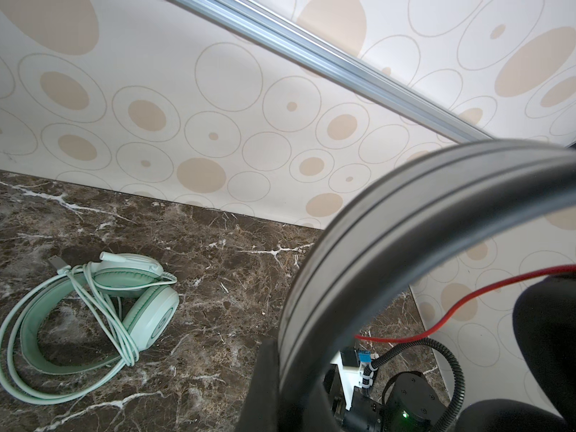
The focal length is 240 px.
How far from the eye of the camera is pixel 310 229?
749mm

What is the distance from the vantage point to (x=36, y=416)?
12.83 inches

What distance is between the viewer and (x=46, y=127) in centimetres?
40.4

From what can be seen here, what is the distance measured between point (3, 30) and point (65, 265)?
0.30 meters

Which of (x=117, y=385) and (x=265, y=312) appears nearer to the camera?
(x=117, y=385)

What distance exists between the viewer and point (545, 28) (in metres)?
0.36

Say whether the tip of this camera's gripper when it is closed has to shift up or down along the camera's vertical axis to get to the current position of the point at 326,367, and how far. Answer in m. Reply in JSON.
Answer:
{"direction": "up", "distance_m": 0.016}

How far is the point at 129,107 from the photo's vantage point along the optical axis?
39.6 centimetres

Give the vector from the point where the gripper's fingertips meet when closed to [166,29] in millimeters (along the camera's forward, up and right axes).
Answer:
(222, 281, -158)

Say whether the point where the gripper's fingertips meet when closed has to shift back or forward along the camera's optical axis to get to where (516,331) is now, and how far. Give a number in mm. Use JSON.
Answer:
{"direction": "forward", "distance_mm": 49}

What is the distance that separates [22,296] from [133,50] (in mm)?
398

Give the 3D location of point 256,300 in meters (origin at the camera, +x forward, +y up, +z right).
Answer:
(0.556, -0.183, -0.073)

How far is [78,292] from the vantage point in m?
0.36

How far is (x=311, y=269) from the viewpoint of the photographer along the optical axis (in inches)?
2.90

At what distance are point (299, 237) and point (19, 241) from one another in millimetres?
583

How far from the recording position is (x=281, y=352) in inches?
2.92

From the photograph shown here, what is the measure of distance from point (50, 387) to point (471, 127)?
0.81 meters

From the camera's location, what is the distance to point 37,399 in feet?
1.02

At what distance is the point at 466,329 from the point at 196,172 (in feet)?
2.80

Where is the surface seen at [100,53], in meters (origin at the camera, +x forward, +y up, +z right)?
(0.328, 0.210, -0.259)

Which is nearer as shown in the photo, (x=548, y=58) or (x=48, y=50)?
(x=48, y=50)

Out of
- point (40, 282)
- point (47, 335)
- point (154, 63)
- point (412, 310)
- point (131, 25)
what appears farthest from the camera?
point (412, 310)

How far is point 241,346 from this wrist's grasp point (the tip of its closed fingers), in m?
0.46

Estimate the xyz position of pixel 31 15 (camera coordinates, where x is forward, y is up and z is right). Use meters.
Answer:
(0.288, 0.228, -0.312)

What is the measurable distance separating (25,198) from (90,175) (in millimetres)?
108

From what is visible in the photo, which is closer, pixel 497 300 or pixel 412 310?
pixel 497 300

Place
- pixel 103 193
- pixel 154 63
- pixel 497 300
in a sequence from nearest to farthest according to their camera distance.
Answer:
1. pixel 154 63
2. pixel 103 193
3. pixel 497 300
